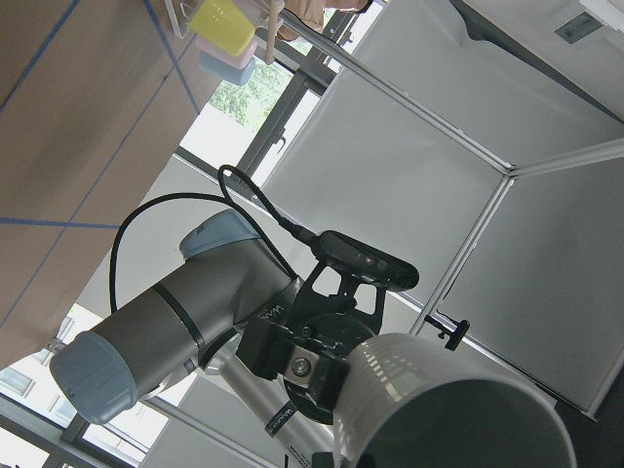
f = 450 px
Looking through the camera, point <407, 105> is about 1411 millimetres away.
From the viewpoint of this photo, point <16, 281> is 840 millimetres away.
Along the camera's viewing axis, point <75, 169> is 799 millimetres out.
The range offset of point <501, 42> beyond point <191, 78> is 1789 millimetres.
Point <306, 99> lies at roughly 2860 millimetres from the camera.
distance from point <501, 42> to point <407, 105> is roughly 1908 millimetres
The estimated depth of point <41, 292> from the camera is 1001 millimetres.
